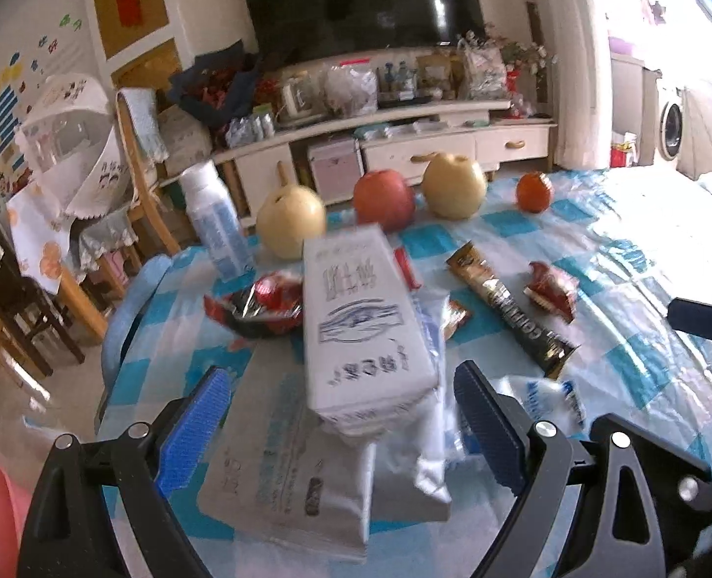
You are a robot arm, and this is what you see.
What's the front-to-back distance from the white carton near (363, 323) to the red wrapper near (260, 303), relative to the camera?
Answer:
Roughly 3.3 cm.
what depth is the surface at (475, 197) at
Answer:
The depth is 32.0 cm.
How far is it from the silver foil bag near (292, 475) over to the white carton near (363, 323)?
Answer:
They're about 7.9 cm apart.
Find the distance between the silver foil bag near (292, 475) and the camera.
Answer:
Roughly 11.6 cm.
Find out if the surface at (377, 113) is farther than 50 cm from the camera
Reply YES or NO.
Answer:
YES
